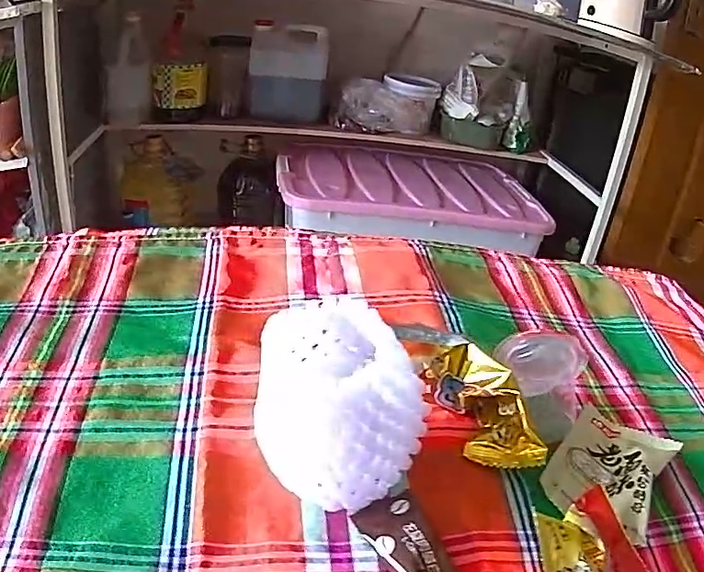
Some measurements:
**If I'm looking through this camera, how far away is pixel x=681, y=316? A rough figure will do.**
39 cm.

**Check if pixel x=299, y=507 is closer to camera than pixel x=202, y=35.**
Yep.

**What's the z-distance of pixel x=157, y=300 from the camera? A rough figure will do.**
30 cm.

**Estimate the camera's range to pixel x=315, y=78. A rough figure will do.**
110 cm.

**Which is closer to where the photo was taken from, pixel x=198, y=130 or pixel x=262, y=453?**
Pixel x=262, y=453.

